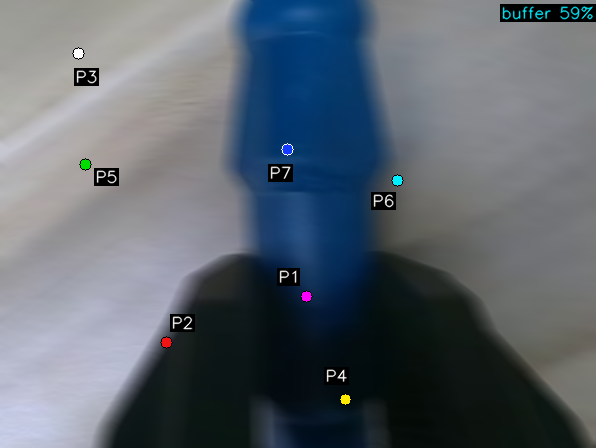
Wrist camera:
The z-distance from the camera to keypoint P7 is 8.6 centimetres.
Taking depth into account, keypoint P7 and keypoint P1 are 1.9 centimetres apart.
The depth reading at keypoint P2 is 7.5 centimetres.
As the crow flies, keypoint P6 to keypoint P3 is 6.2 centimetres.
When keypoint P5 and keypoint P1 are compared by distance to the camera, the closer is keypoint P1.
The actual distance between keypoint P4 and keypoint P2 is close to 2.8 centimetres.
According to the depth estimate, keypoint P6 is 11.0 centimetres from the camera.
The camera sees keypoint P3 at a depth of 11.9 centimetres.
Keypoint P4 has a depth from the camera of 9.0 centimetres.
